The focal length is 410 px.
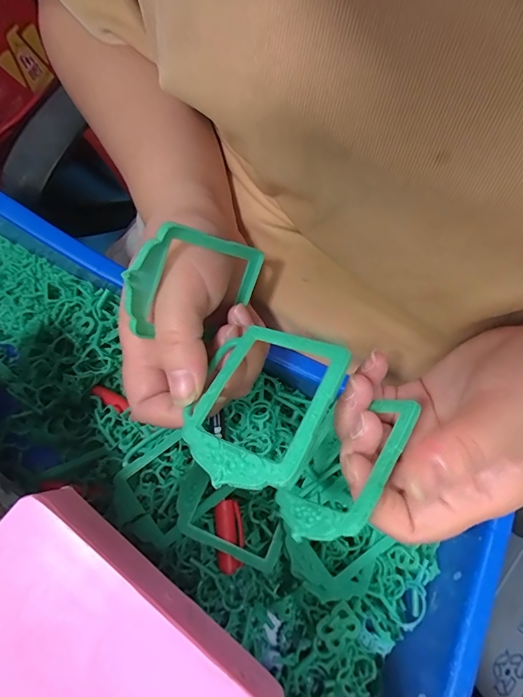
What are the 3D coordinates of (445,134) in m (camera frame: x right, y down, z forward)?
(0.061, -0.071, 0.137)

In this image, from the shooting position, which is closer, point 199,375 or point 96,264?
point 199,375

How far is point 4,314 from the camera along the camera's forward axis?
0.312 metres

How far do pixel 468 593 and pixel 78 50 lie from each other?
1.262ft

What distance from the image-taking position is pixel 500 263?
0.537ft

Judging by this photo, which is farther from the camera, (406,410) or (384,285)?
(384,285)

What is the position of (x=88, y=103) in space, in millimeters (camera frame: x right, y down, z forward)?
(-106, -151, 255)

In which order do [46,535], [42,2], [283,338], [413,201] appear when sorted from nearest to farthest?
[46,535], [413,201], [283,338], [42,2]

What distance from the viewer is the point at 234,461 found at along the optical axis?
0.504 ft

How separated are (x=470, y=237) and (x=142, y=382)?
15.1cm

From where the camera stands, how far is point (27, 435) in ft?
0.928

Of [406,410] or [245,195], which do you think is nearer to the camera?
[406,410]

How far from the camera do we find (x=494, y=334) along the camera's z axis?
0.637 ft

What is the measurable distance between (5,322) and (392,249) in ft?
0.917

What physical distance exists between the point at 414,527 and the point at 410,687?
0.121 m

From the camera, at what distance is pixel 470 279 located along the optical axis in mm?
177

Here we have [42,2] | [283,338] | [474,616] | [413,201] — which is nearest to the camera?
[413,201]

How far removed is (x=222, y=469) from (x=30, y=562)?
0.211ft

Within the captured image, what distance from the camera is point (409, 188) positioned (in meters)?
0.153

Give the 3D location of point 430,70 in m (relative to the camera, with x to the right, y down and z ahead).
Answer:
(0.053, -0.088, 0.131)

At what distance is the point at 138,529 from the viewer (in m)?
0.243

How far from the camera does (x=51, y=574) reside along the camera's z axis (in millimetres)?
121

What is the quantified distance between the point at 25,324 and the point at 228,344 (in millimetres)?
198
